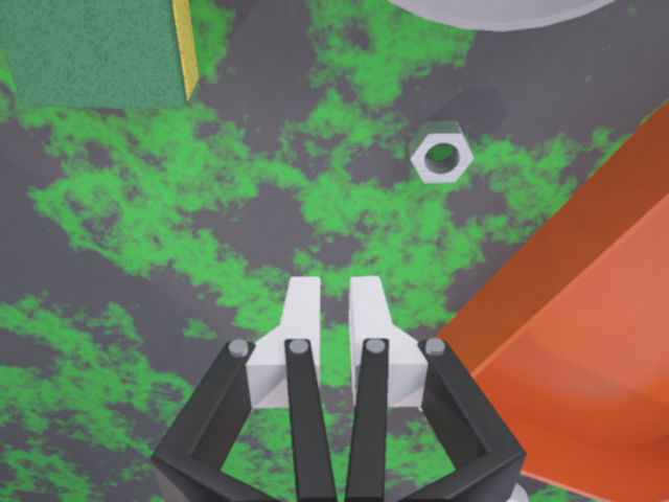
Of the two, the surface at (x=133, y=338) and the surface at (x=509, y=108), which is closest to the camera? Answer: The surface at (x=509, y=108).
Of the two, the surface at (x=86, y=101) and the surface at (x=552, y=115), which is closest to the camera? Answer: The surface at (x=86, y=101).
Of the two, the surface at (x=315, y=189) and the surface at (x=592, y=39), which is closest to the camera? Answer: The surface at (x=592, y=39).
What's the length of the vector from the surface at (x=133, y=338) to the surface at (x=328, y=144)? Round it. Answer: ~7 inches
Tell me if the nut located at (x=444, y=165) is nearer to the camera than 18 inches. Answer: Yes
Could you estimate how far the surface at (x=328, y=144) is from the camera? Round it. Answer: Estimated at 11 inches.
